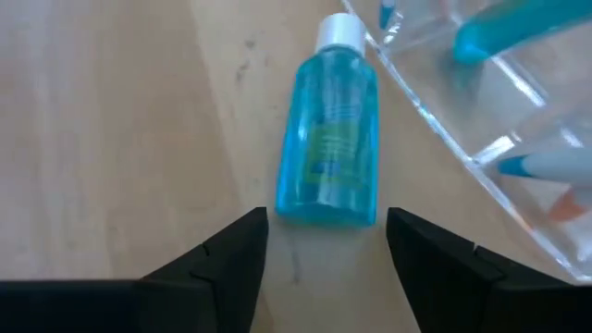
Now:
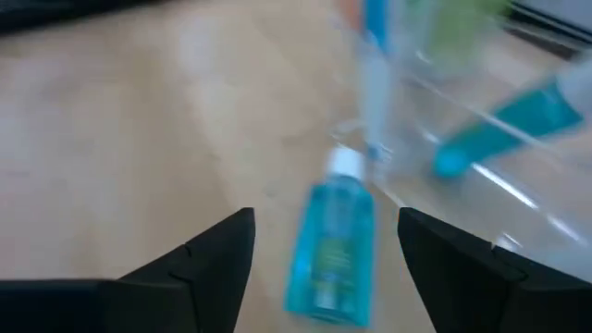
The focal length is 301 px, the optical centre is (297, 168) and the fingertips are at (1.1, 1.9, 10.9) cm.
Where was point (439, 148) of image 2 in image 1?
[459, 29]
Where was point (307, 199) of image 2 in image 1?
[300, 61]
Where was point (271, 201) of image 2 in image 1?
[256, 53]
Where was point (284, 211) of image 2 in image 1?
[269, 66]
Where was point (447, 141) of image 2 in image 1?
[469, 20]
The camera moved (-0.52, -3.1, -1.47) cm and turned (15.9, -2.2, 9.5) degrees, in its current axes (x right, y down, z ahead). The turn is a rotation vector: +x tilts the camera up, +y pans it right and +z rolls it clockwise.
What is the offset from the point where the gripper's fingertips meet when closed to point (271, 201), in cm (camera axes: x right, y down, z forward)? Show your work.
Match in image 1: (256, 53)
Lens distortion: small
Without the rotation = (256, 53) rotated by (-15.9, 2.2, -9.5) degrees = (259, 148)
Disparity in y = 148 - 201 = -53 px
Pixels from centre = 148 - 168 = -20 px
Depth = (focal length × move down - pixels from centre × move ahead) / disparity = (301 × (-3.1) - (-20) × (-1.47)) / (-53) = (-933.1 - 29.4) / (-53) = -962.5 / (-53) = 18.2 cm
Right of the camera = (x - centre x) × depth / focal length = (271 - 297) × 18.2 / 301 = -1.6 cm
Down from the camera = (y - centre y) × depth / focal length = (201 - 168) × 18.2 / 301 = 2.0 cm
Offset = (right, down, depth) - fingertips = (-1.6, 2.0, 18.2) - (1.1, 1.9, 10.9) = (-2.7, 0.1, 7.3) cm
If I closed now, would that point be between the fingertips? no
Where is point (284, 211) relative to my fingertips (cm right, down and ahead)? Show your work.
Match in image 1: (269, 66)
Lens distortion: small
Without the rotation = (269, 66) rotated by (-15.9, 2.2, -9.5) degrees = (273, 158)
Disparity in y = 158 - 211 = -53 px
Pixels from centre = 158 - 168 = -10 px
Depth = (focal length × move down - pixels from centre × move ahead) / disparity = (301 × (-3.1) - (-10) × (-1.47)) / (-53) = (-933.1 - 14.7) / (-53) = -947.8 / (-53) = 17.9 cm
Right of the camera = (x - centre x) × depth / focal length = (284 - 297) × 17.9 / 301 = -0.8 cm
Down from the camera = (y - centre y) × depth / focal length = (211 - 168) × 17.9 / 301 = 2.6 cm
Offset = (right, down, depth) - fingertips = (-0.8, 2.6, 17.9) - (1.1, 1.9, 10.9) = (-1.9, 0.7, 7.0) cm
If I closed now, would that point be between the fingertips? no
